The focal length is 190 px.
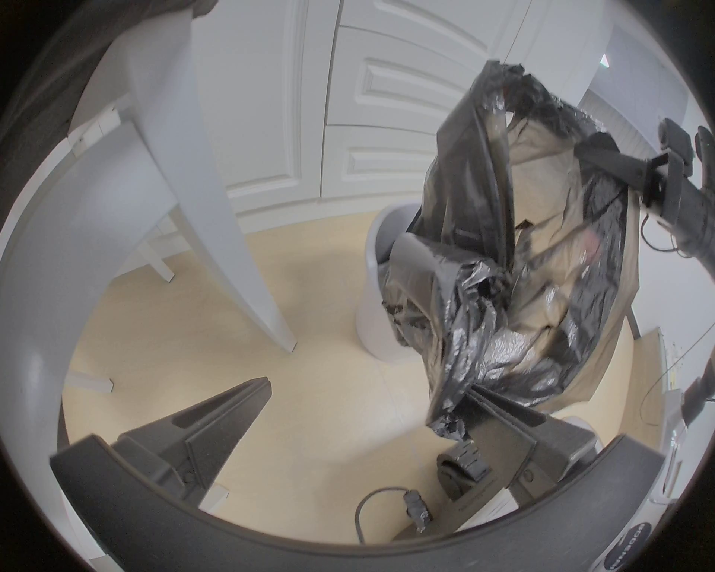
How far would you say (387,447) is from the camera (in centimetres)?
29.7

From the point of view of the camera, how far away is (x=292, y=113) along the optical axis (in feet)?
0.837

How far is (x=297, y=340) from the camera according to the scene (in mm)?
374

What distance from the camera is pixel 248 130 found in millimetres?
249

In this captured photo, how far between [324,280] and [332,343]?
5.73 inches

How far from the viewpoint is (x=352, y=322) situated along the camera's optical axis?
0.413 meters

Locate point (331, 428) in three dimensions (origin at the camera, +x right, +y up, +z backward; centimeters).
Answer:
(-4.6, -25.8, -30.1)

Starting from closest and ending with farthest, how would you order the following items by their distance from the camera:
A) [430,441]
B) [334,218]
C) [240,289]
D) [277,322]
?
[240,289]
[277,322]
[430,441]
[334,218]

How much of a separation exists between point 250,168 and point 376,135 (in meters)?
0.271

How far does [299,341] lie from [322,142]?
0.405m

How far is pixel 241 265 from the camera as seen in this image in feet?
0.385

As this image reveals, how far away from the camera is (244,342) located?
35.2 centimetres

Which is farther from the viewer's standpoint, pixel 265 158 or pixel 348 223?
pixel 348 223

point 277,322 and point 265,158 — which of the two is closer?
point 277,322

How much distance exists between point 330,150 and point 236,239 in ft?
1.171

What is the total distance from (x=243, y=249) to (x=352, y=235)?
43.1cm

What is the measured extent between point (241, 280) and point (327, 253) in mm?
366

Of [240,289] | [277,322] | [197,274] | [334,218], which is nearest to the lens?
[240,289]

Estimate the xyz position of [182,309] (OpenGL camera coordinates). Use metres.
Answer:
(-0.402, -0.053, -0.351)

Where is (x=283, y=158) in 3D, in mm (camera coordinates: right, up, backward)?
(-144, 255, -327)

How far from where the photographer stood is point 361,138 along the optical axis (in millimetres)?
346

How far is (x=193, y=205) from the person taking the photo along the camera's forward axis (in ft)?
0.209

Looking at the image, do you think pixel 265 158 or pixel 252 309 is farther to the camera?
pixel 265 158
